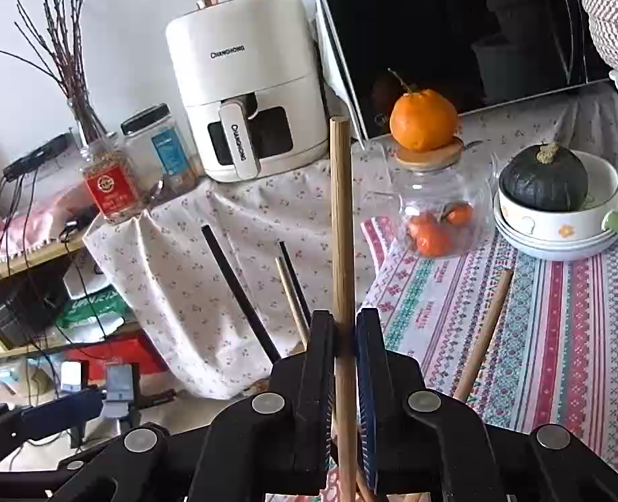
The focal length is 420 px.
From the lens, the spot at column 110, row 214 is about 0.693 metres away.
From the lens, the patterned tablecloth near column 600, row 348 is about 0.305 metres away.
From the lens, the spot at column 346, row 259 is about 0.123 metres away.
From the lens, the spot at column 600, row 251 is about 0.395 metres away.
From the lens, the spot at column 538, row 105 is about 0.566 metres away.
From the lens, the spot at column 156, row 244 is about 0.703 metres away.
